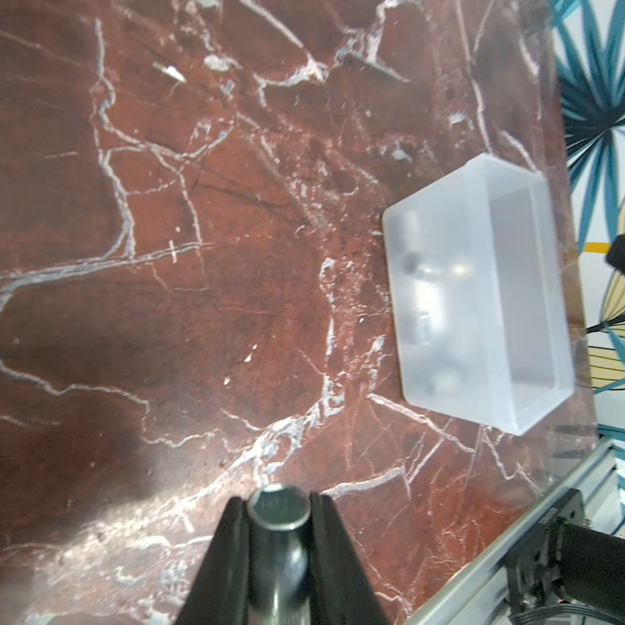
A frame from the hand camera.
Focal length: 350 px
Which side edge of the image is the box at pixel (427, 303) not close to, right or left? left
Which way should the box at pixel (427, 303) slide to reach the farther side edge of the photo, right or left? left
